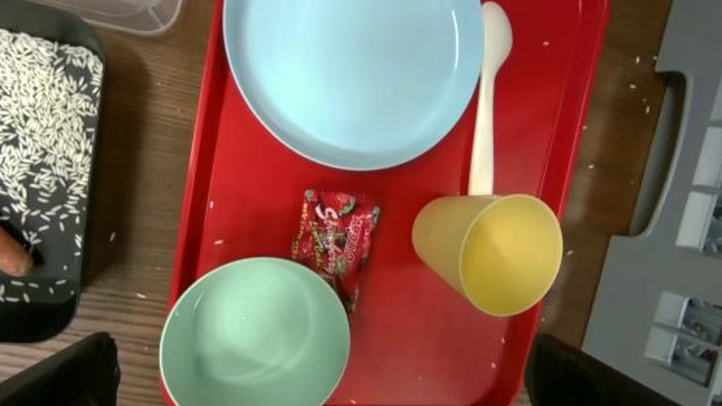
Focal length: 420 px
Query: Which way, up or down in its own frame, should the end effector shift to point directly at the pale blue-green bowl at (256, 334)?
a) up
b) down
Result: b
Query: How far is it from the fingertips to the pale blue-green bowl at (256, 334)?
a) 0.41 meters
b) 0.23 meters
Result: b
